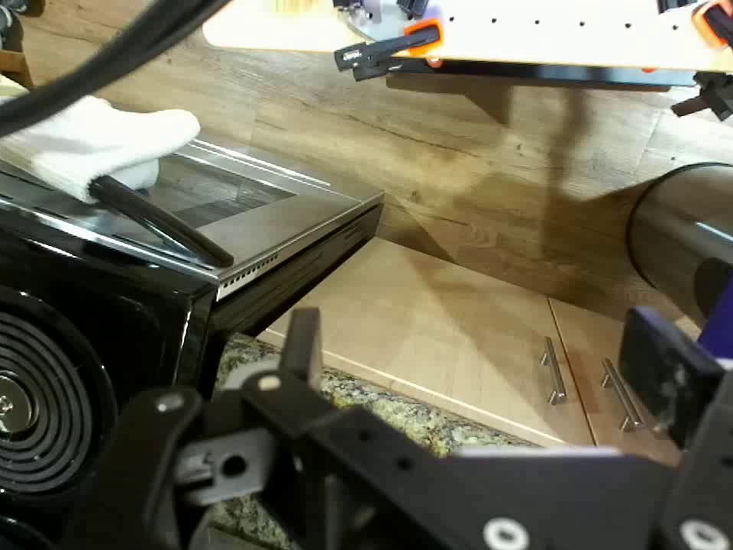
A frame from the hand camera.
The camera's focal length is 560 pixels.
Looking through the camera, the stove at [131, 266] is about 493 mm away.
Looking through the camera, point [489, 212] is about 1252 mm away.
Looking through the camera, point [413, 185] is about 1272 mm away.
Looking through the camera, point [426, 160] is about 1251 mm away.
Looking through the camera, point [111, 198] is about 543 mm away.
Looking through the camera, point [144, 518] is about 80 mm away.
